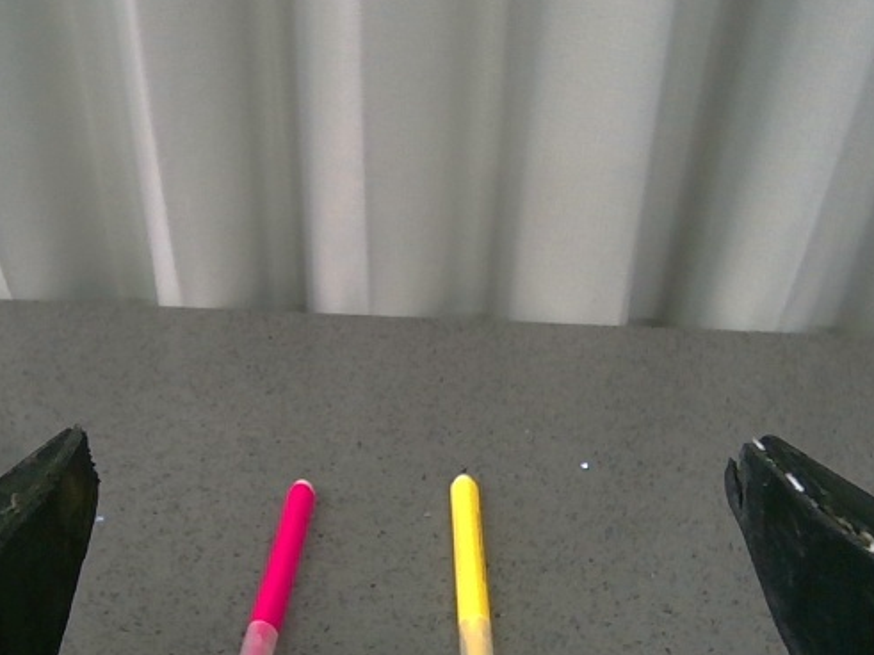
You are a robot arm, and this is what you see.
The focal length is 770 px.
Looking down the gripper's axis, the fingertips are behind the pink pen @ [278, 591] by 18.0 cm.
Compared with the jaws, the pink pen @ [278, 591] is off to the left.
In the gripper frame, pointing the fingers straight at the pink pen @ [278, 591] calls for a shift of 4.0 cm to the left and 25.5 cm down.
